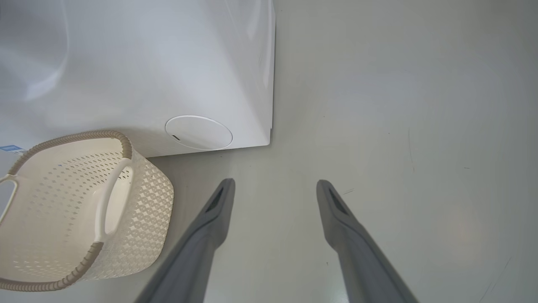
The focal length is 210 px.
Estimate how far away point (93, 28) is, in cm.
18.1
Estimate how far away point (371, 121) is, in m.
0.361
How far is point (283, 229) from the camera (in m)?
0.310
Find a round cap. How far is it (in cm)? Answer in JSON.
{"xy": [198, 132], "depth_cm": 33.1}
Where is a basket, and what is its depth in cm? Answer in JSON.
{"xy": [138, 197], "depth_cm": 29.9}
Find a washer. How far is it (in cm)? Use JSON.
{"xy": [167, 62], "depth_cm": 21.5}
